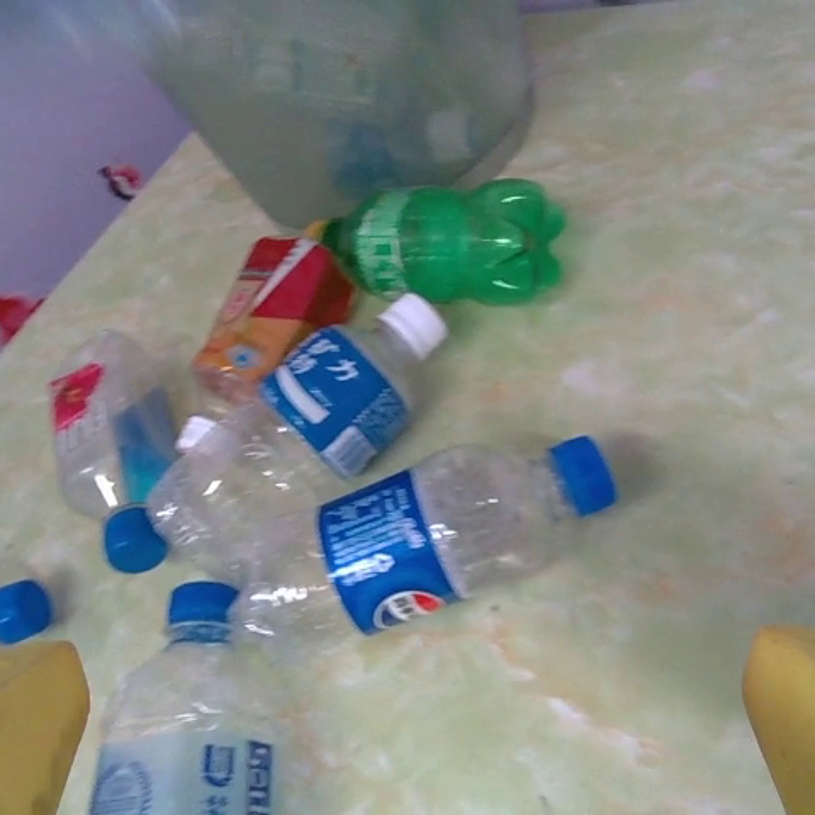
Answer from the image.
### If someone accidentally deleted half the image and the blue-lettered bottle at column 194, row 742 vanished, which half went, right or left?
left

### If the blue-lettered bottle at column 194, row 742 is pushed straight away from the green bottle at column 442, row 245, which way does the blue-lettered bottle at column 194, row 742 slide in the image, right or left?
left

